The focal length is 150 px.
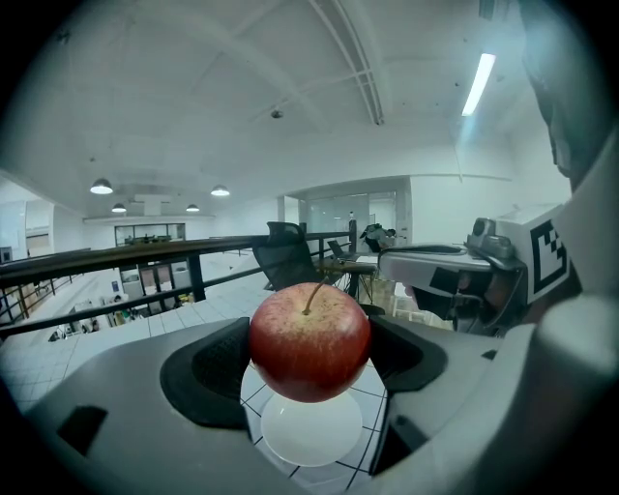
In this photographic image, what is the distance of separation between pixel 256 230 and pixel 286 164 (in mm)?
2276

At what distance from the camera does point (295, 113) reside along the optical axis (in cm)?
235.4

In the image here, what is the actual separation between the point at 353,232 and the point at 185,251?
282.9 centimetres

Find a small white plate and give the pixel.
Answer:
[312,427]

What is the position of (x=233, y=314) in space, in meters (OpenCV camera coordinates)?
(-0.273, 0.241, 0.455)

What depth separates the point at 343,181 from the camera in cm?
295.9

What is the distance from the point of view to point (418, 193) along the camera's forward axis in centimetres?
229.9

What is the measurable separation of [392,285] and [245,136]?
15.035 ft

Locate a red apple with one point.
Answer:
[310,343]

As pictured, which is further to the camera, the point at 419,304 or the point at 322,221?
the point at 322,221

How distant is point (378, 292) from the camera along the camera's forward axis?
2.315 metres

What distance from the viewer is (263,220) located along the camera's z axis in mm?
4429

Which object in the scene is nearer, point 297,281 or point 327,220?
point 297,281

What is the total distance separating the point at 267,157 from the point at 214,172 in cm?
191.0

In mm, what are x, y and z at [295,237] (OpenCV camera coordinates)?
(-112, -71, 1074)

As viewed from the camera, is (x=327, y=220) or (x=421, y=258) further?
(x=327, y=220)

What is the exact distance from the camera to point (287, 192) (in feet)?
12.459

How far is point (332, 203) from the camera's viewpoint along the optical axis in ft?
15.854

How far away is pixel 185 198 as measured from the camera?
441.6 centimetres
